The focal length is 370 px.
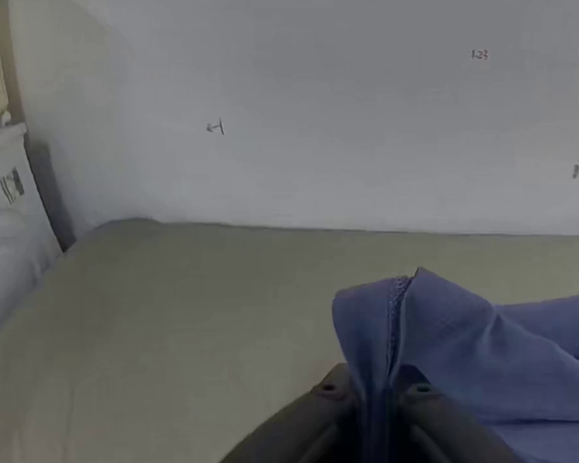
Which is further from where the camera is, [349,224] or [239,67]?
[349,224]

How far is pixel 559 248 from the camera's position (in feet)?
2.60

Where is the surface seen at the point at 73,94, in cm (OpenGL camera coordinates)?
(-65.9, 38.4, -94.0)

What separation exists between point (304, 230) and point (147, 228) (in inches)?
18.20

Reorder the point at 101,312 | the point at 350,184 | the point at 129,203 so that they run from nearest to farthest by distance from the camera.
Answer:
the point at 101,312 → the point at 350,184 → the point at 129,203

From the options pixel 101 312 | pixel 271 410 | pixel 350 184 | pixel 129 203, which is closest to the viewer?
pixel 271 410

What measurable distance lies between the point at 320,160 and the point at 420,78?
12.52 inches

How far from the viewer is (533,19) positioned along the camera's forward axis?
24.30 inches

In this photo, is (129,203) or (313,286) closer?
(313,286)

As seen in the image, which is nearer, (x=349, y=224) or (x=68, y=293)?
(x=68, y=293)

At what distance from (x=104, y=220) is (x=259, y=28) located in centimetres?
76.7

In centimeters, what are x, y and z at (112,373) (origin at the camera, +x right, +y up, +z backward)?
(-34.1, -25.9, -61.8)

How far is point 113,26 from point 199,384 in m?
0.87

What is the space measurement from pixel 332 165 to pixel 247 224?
1.013 feet

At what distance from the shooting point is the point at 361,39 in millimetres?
740

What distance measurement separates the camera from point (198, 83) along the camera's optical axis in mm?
866

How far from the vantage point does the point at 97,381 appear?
601mm

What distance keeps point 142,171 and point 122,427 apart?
2.352ft

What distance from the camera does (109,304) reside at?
0.78 metres

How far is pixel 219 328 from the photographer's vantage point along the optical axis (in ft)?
2.30

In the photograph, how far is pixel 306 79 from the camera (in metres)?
0.81

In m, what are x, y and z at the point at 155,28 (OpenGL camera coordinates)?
(-0.360, 0.493, -0.805)

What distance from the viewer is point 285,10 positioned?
0.73 meters
